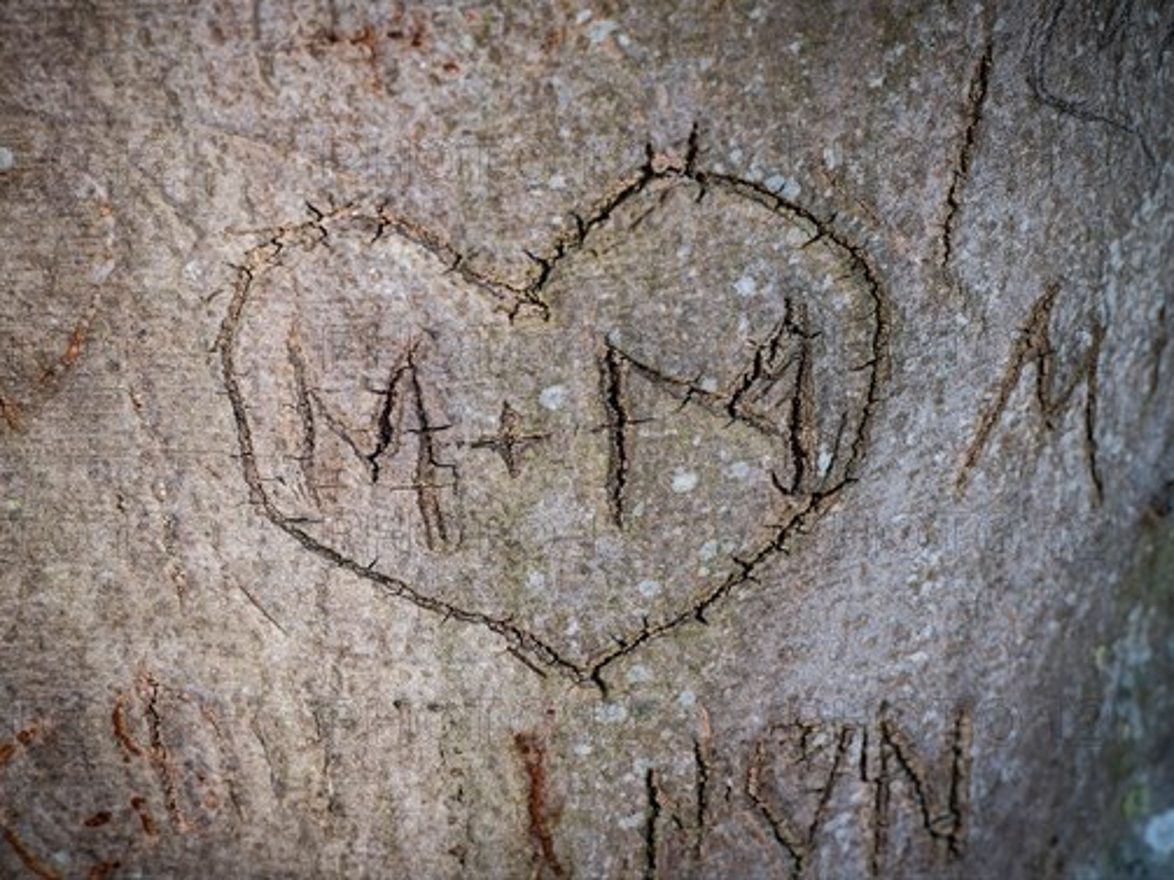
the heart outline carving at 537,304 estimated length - 194mm
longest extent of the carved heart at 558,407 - 196mm
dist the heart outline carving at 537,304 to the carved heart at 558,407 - 33mm
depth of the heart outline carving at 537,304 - 555mm
